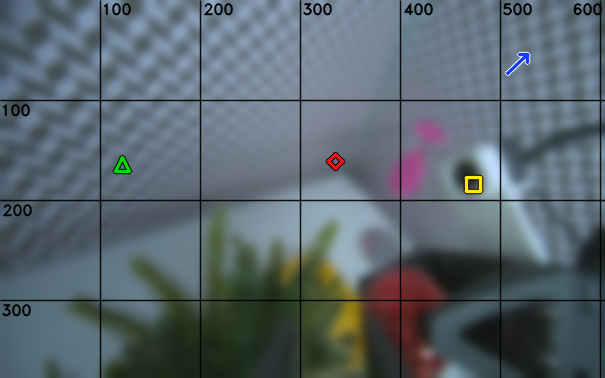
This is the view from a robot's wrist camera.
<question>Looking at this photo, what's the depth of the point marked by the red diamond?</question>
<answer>76.8 cm</answer>
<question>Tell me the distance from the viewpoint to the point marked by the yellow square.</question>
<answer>15.0 cm</answer>
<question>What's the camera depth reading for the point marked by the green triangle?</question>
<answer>38.7 cm</answer>
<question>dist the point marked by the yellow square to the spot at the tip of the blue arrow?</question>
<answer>48.2 cm</answer>
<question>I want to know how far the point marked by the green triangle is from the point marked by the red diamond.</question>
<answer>57.7 cm</answer>
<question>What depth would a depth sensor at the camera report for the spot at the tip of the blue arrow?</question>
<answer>41.8 cm</answer>
